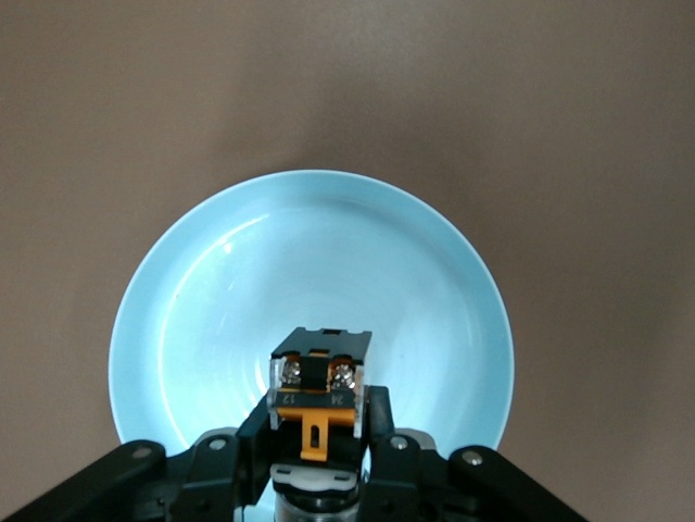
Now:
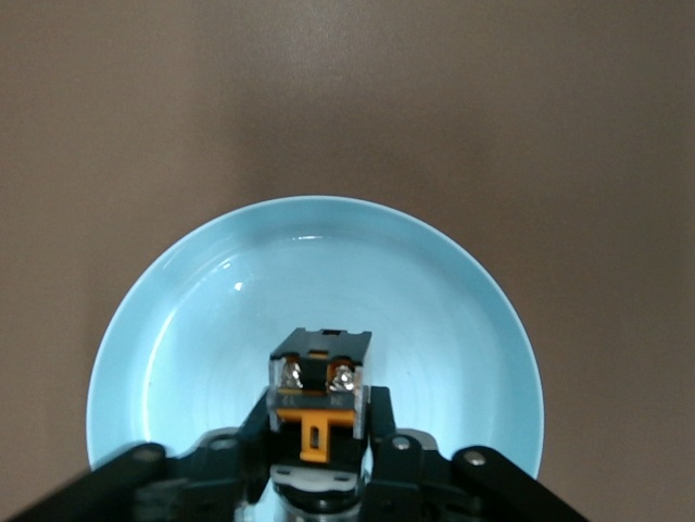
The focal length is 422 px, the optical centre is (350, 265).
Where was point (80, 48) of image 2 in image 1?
out of view
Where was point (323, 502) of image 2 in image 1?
moved
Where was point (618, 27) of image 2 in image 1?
[666, 126]
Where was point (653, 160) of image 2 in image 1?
[657, 245]
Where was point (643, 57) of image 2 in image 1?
[677, 157]
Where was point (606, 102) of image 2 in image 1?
[636, 184]
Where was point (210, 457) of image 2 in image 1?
on the gripper
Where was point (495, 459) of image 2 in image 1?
on the gripper
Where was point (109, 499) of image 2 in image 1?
on the gripper
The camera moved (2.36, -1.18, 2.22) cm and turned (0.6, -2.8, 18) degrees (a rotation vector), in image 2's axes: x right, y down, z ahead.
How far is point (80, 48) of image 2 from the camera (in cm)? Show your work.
In image 1: out of view, so can't triangulate
Depth by eye ≈ 18.7 cm
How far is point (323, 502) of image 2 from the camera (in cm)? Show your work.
In image 1: it moved, so can't triangulate
Depth by eye ≈ 12.0 cm
